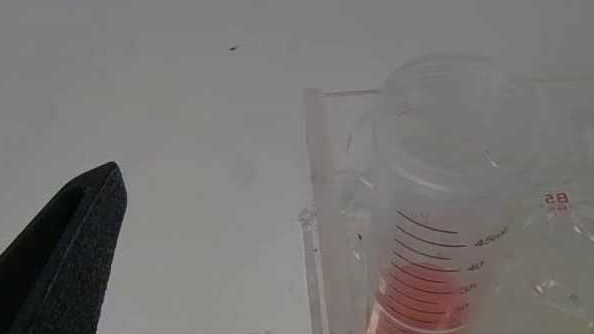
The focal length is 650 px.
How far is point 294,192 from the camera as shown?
256 mm

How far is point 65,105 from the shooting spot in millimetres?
286

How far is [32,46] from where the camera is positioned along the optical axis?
12.11 inches

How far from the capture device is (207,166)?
26.4 centimetres

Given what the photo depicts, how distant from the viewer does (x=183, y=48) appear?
0.305 metres

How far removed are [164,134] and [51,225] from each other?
17.7 cm

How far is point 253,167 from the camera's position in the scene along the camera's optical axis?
0.264 metres

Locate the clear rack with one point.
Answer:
(330, 289)

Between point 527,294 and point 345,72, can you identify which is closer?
point 527,294

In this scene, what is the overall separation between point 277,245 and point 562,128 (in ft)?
0.435

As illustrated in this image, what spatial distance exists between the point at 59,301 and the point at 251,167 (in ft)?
0.574

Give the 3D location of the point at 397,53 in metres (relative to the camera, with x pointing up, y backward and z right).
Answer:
(0.052, -0.300, 0.047)

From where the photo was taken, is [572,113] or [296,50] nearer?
[572,113]

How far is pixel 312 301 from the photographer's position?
0.227 meters

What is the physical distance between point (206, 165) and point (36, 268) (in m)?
0.174

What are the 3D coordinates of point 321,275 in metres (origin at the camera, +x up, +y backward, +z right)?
(-0.040, -0.233, 0.009)

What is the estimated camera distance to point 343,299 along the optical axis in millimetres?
225
